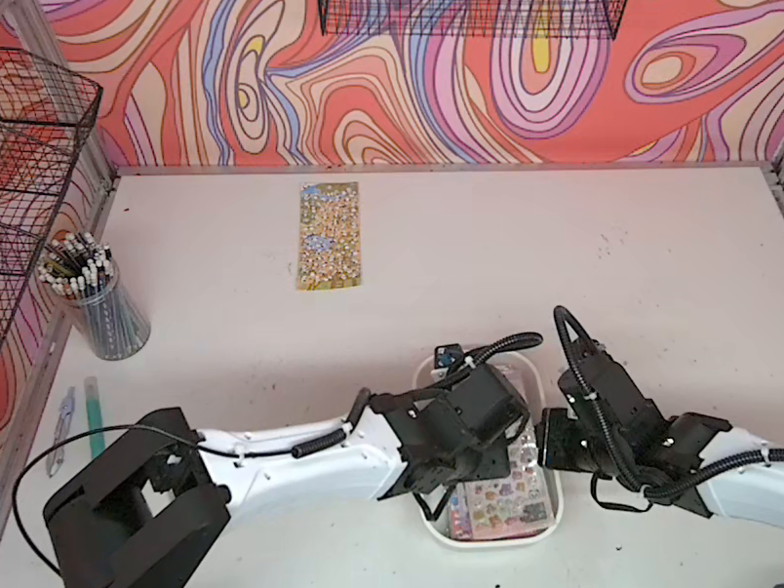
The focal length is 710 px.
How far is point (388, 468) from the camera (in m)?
0.569
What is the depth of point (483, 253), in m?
1.114
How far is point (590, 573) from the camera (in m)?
0.823
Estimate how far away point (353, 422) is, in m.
0.568
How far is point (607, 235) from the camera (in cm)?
113.6
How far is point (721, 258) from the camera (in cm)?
111.4
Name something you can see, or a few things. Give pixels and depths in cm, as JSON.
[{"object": "mesh pen cup", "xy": [122, 331], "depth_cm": 96.6}]
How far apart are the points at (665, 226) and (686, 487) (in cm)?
61.0
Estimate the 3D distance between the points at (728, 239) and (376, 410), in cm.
76.2
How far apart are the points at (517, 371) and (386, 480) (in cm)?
39.0
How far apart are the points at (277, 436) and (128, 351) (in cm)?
54.9
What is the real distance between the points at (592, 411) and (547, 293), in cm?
41.2
